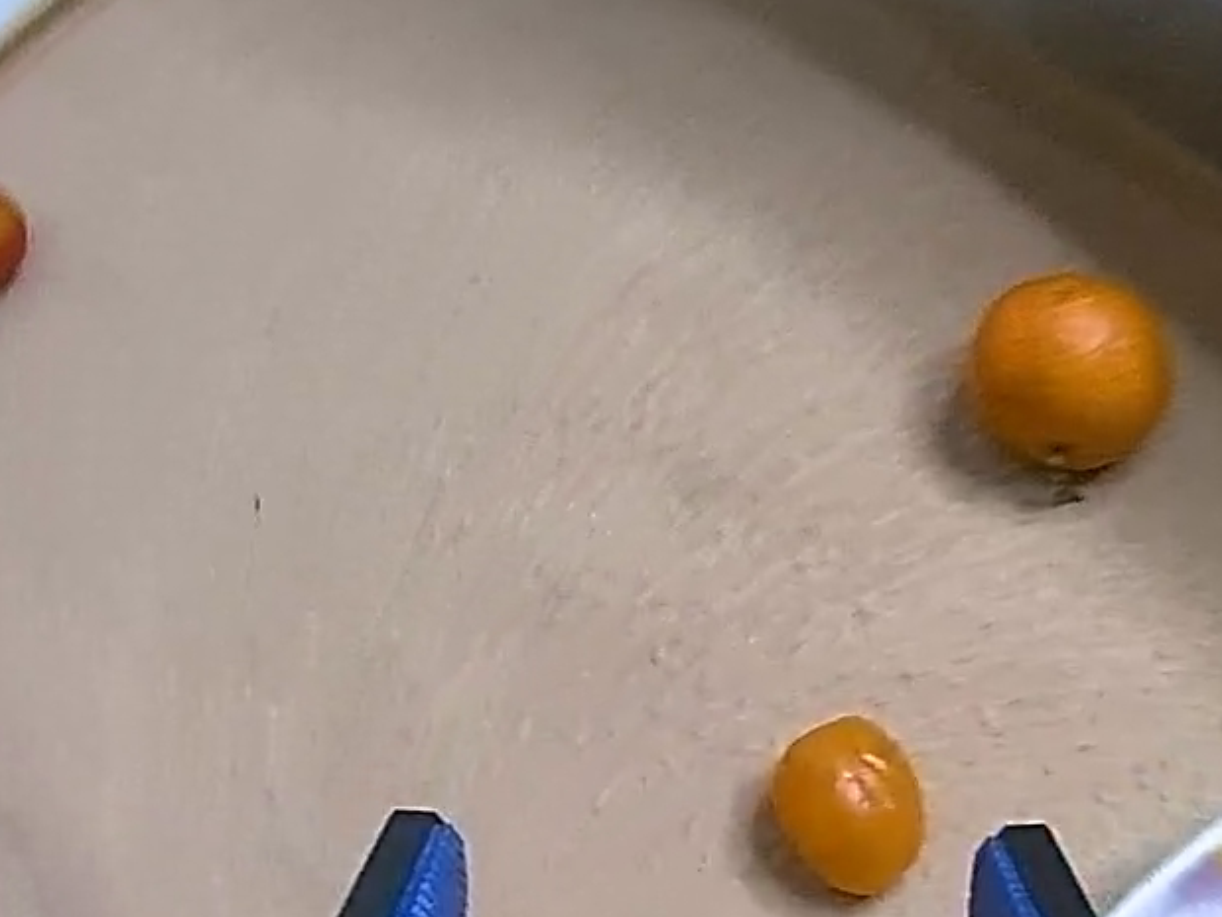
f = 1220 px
The small kumquat-like orange fruit at pixel (848,805) has a width of 27mm.
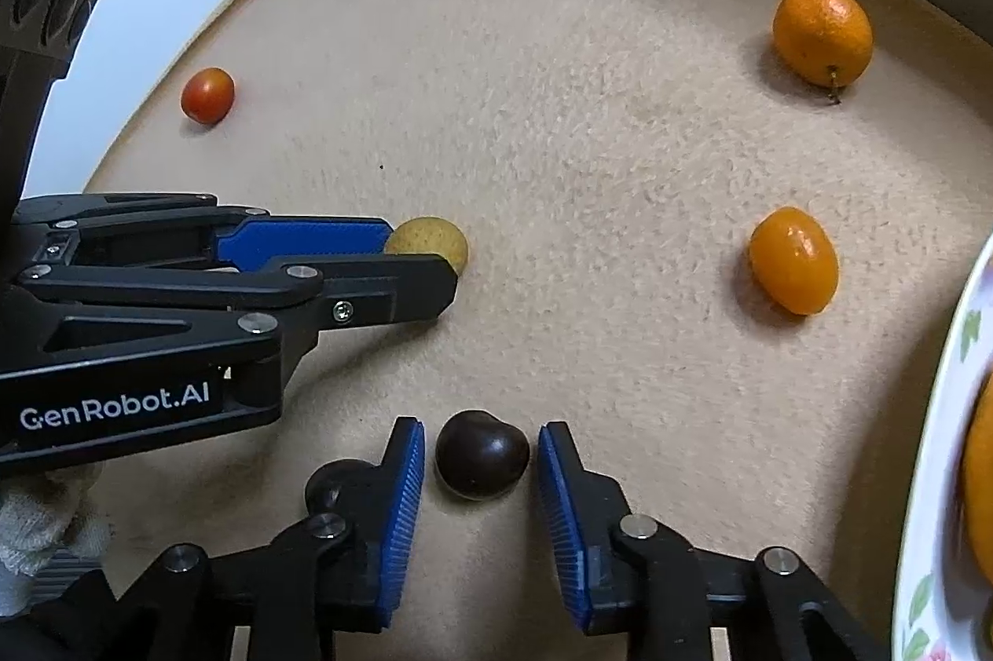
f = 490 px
The dark fruit at pixel (479,465) has a width of 24mm.
